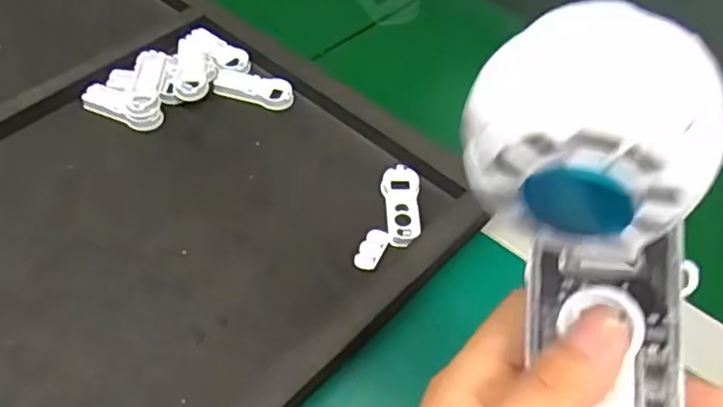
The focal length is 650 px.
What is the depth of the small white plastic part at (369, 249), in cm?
37.8
